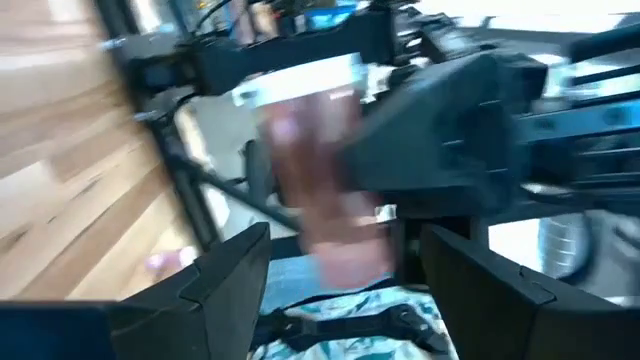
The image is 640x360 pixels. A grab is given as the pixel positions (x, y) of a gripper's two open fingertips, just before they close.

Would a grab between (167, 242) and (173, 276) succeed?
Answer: Yes

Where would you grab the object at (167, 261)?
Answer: [[170, 243], [173, 273]]

